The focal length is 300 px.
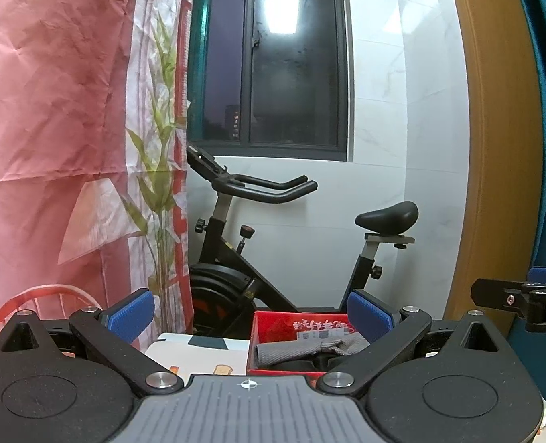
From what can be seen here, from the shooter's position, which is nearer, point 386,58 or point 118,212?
point 118,212

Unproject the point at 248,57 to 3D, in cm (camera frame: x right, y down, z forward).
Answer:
(-11.2, -83.6, 136.0)

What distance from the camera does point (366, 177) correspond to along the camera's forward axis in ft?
4.302

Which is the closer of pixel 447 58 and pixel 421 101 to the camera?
pixel 447 58

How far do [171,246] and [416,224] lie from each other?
973mm

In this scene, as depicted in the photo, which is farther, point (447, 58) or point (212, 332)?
point (212, 332)

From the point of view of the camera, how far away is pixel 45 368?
0.156 feet

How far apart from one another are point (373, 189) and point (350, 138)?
0.257m

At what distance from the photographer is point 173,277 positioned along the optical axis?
2.721 feet

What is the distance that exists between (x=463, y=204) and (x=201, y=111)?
1286 millimetres

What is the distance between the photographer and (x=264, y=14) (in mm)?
1318

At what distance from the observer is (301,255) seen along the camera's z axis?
138.0 cm

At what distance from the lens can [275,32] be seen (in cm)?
133.7

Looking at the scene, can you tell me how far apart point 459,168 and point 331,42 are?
953 mm

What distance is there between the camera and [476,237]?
0.730m

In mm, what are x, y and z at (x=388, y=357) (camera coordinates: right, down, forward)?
(30, 34, 67)

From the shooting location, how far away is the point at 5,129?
223 mm

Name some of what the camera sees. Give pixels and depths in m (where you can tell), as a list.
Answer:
- red box (287,322): 0.676 m
- pink printed curtain (35,111): 0.269 m
- dark window (267,55)
